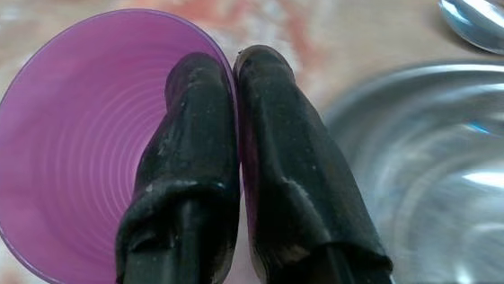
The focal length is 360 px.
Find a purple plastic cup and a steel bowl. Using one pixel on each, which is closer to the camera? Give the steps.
Purple plastic cup: at (74, 152), depth: about 12.3 cm
Steel bowl: at (432, 152), depth: about 17.7 cm
Depths: 12.3 < 17.7
Closer to the camera: purple plastic cup
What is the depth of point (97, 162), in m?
0.127
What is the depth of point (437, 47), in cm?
24.5
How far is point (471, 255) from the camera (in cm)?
15.7
